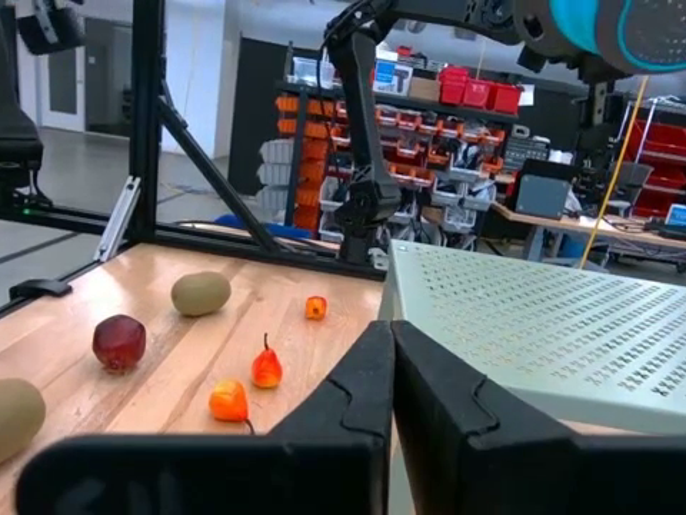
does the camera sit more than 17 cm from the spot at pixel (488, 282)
Yep

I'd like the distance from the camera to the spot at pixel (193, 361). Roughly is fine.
46 cm

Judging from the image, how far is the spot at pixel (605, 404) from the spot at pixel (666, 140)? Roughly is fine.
538 cm

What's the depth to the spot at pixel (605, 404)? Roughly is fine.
20 cm

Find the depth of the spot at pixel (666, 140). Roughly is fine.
447 cm

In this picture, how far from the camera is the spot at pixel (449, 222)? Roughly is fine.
242 cm

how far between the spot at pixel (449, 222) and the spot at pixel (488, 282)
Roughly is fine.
215 cm

